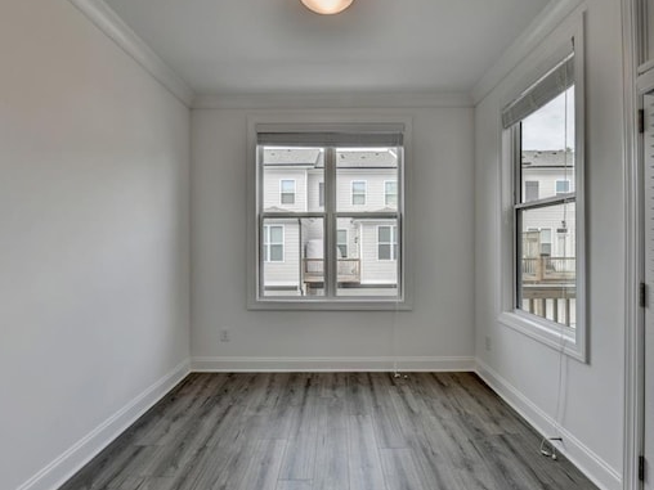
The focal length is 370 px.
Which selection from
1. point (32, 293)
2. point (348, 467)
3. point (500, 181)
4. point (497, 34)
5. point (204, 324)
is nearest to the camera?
point (32, 293)

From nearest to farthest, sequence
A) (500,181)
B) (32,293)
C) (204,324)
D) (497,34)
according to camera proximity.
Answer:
(32,293), (497,34), (500,181), (204,324)

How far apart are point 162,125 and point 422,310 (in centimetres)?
291

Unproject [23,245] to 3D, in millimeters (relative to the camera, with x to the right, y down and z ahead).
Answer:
(-1399, -1, 1690)

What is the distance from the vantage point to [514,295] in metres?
3.08

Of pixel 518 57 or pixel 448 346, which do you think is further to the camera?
pixel 448 346

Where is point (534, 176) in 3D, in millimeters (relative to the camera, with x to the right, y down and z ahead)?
(1549, -512, 2810)

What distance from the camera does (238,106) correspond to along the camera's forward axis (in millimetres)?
3635

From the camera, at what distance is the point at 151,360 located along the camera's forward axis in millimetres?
2911

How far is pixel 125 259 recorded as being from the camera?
8.30 feet

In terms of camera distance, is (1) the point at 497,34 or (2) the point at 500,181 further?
(2) the point at 500,181

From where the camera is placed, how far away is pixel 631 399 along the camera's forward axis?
5.82ft

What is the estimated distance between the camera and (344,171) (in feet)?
12.4

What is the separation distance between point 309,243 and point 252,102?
1.50 metres

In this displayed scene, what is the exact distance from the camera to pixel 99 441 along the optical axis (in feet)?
7.40

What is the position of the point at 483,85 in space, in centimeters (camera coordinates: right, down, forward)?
(138, -141, 330)

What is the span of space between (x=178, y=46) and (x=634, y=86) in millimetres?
2777

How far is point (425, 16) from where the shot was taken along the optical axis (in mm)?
2334

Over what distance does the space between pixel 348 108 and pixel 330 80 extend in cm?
45

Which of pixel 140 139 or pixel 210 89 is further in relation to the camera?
pixel 210 89

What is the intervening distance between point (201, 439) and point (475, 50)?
11.0 feet

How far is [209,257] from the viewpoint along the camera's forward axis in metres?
3.68

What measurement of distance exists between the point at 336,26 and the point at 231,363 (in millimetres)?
3052
